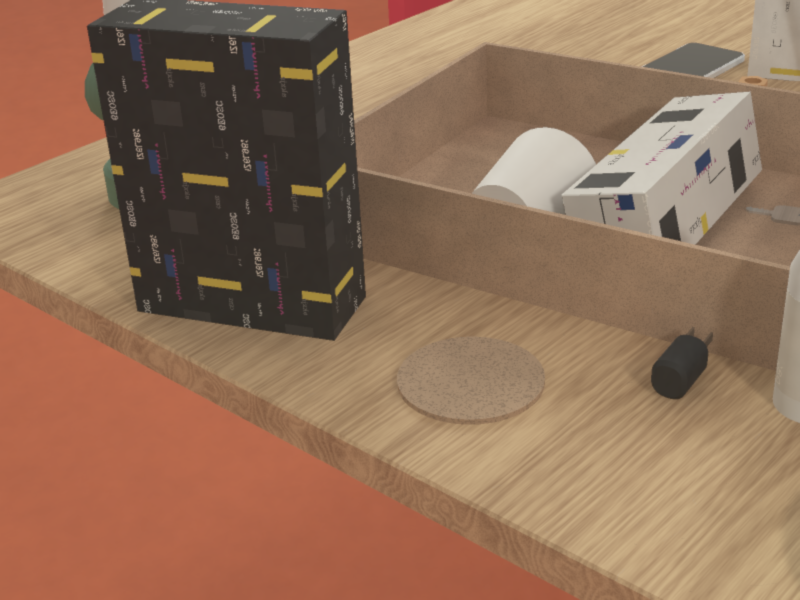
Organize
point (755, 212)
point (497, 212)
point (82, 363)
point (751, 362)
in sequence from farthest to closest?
1. point (82, 363)
2. point (755, 212)
3. point (497, 212)
4. point (751, 362)

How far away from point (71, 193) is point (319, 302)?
1.161ft

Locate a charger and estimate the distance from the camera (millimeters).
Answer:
[680,365], 759 millimeters

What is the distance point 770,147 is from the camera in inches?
41.15

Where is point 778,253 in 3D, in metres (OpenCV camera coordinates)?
(0.287, -0.035, 0.926)

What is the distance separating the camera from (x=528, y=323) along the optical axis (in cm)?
86.1

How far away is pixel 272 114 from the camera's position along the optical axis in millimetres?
776

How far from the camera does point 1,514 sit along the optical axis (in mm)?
1964

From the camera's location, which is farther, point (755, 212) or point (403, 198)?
point (755, 212)

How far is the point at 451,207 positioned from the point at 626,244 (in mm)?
136

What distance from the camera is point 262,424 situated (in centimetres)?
81.1

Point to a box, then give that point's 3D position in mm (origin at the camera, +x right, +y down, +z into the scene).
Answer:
[674,169], at (197, -94, 877)

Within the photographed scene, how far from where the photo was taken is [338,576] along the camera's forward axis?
1807 millimetres

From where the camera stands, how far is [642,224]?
0.852 m

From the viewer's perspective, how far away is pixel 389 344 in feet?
2.772

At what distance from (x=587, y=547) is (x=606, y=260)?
0.779 ft

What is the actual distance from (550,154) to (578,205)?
0.061m

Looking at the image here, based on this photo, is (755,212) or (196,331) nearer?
(196,331)

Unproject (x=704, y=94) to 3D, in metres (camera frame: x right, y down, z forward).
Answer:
(0.263, -0.178, 1.056)
